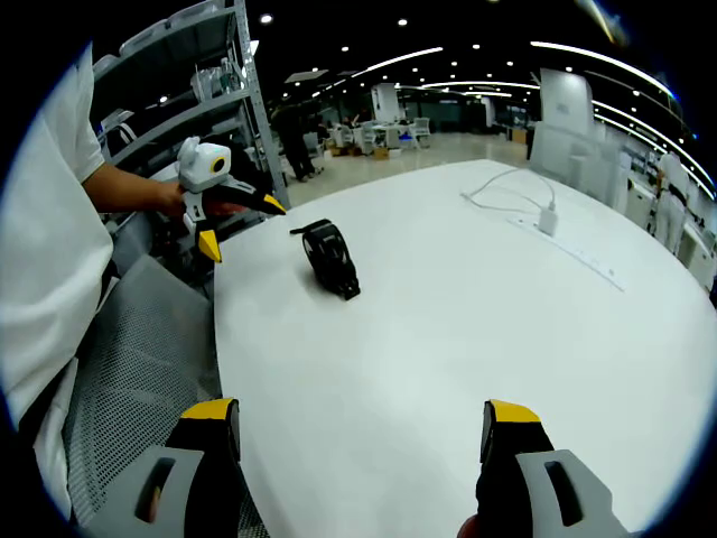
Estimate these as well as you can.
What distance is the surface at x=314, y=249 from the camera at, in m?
0.317 m
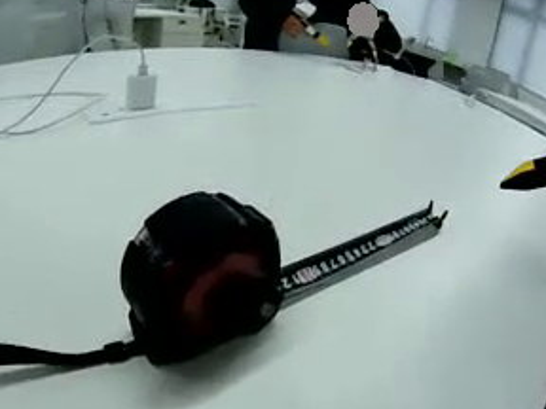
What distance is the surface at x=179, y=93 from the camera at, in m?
0.684 m
